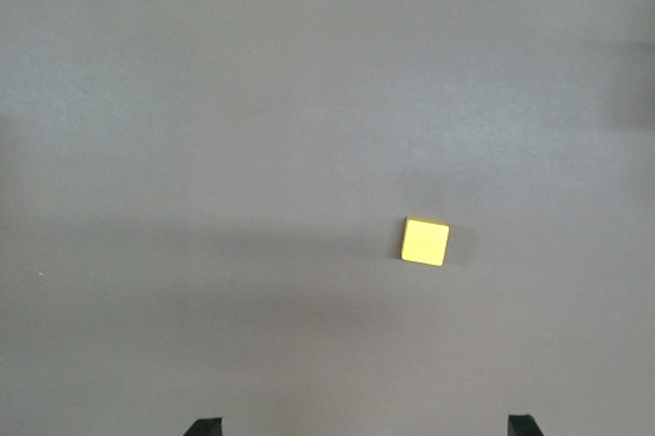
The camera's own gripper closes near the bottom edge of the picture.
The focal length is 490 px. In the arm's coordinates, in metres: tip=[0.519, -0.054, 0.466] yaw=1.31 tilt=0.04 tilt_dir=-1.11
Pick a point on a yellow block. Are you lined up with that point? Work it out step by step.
Yellow block: at (424, 235)
Spot straight below the gripper: (397, 243)
Offset right in the picture ~ 0.034 m
Offset up in the picture ~ 0.015 m
Picture right, in the arm's axes = (cos(yaw), sin(yaw)) = (cos(1.31), sin(1.31)) = (0.258, 0.966)
Picture up, in the arm's axes = (-sin(yaw), cos(yaw)) = (-0.966, 0.258)
Move = offset right * picture right + offset up * picture up = 0.034 * (0.258, 0.966) + 0.015 * (-0.966, 0.258) = (-0.006, 0.037) m
Target = tip + move = (0.519, -0.054) + (-0.006, 0.037) = (0.513, -0.017) m
Length of the move = sqrt((-0.006)**2 + 0.037**2) = 0.037 m
Lined up (within 0.02 m)? 0.037 >= 0.02, so no
